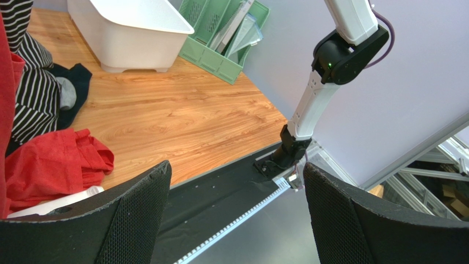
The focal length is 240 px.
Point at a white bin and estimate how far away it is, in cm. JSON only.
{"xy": [136, 31], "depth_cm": 61.0}
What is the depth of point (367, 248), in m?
0.07
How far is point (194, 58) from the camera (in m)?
0.94
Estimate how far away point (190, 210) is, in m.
0.52
